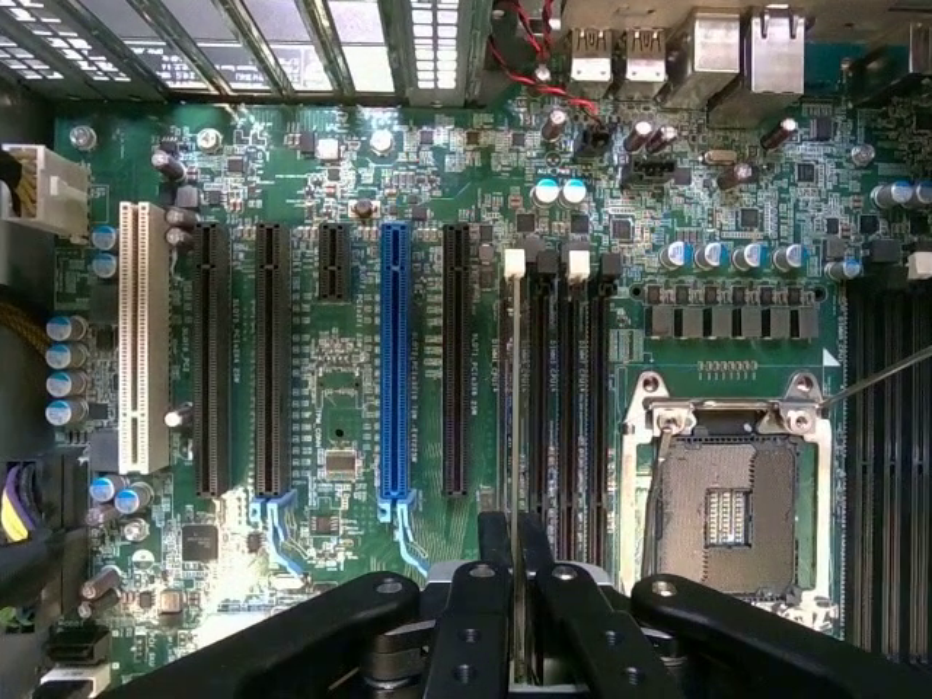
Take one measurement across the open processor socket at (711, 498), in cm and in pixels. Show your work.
Physical size ≈ 7.6 cm
Edges: (621, 498), (830, 498)
Size in pixels = 830 - 621 = 209 px
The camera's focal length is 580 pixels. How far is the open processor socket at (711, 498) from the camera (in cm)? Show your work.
Depth = focal length · physical size / size in pixels = 580 · 7.6 / 209 = 21.1 cm
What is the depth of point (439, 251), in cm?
19.6
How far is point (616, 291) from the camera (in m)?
0.199
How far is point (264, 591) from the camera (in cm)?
19.4
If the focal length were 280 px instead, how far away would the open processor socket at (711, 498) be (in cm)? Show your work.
Depth = focal length · physical size / size in pixels = 280 · 7.6 / 209 = 10.2 cm
